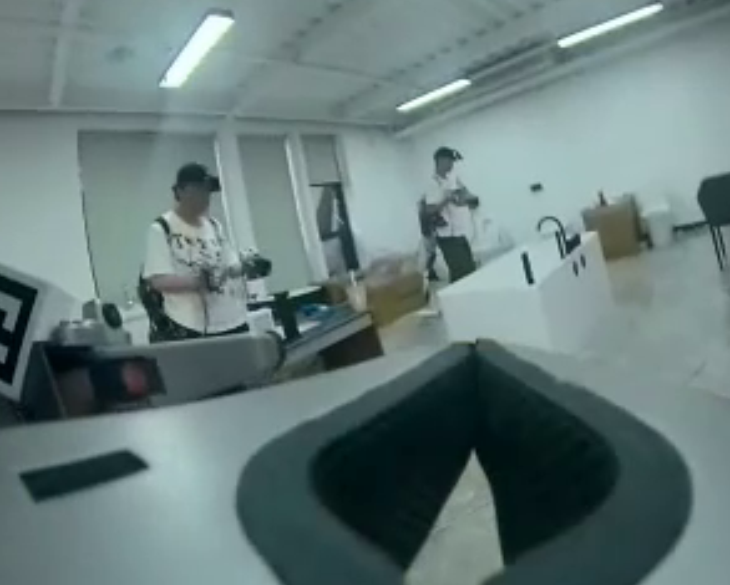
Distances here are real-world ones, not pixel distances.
| the spot at pixel (409, 38) → the spot at pixel (150, 377) length | 3.90m |
| the spot at pixel (150, 377) distance from viewpoint | 0.21m |
| the spot at pixel (459, 324) z-depth | 2.33m |
| larger camera distance the spot at pixel (691, 182) or the spot at pixel (379, 349) | the spot at pixel (691, 182) |
| camera depth of the spot at pixel (302, 192) | 4.93m |
| the spot at pixel (477, 118) camera depth | 4.72m |
| 3D dist the spot at pixel (459, 324) to the spot at pixel (477, 118) | 3.69m |
